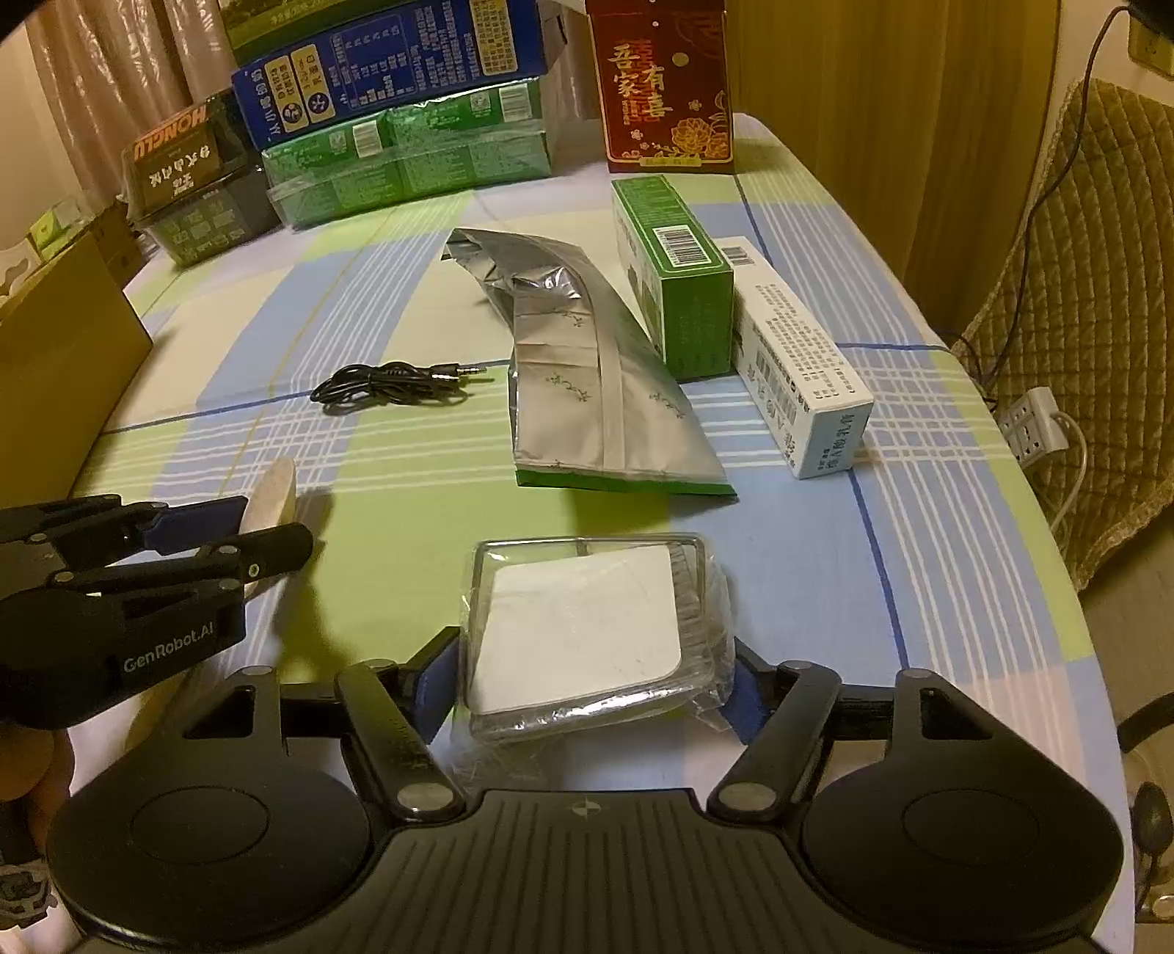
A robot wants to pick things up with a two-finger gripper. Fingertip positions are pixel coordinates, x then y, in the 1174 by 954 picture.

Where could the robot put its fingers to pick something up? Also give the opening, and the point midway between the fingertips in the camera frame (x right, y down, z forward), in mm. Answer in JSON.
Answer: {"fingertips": [[360, 419], [417, 352]], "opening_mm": 50, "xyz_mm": [-99, -63, 261]}

